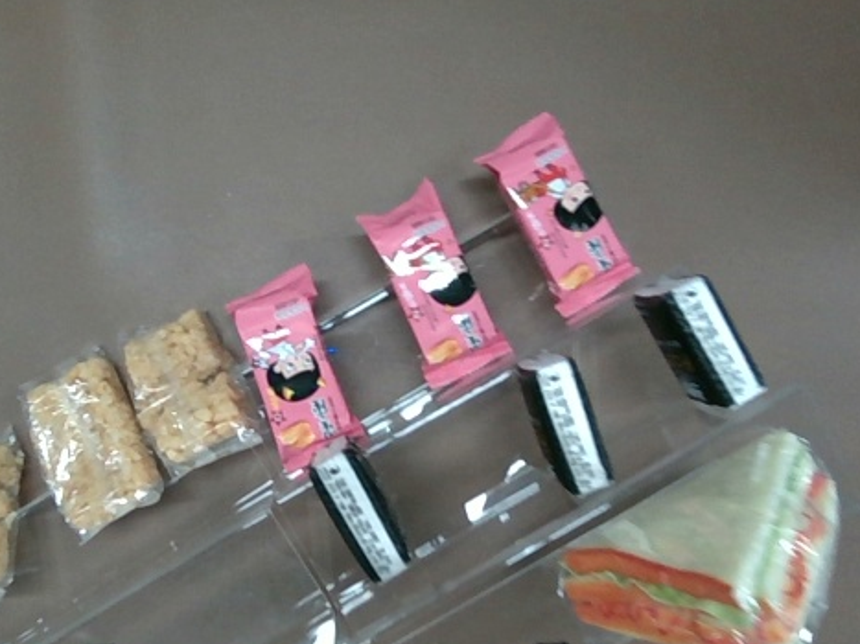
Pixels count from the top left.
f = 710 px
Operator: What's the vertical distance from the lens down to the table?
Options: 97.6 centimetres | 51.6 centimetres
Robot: 51.6 centimetres
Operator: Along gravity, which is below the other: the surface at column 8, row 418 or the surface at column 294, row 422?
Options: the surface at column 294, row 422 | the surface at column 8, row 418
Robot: the surface at column 8, row 418
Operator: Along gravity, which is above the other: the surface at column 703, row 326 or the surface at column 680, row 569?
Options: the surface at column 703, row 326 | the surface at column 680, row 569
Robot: the surface at column 680, row 569
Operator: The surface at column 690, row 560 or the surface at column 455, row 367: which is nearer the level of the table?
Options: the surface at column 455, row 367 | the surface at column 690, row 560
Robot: the surface at column 455, row 367
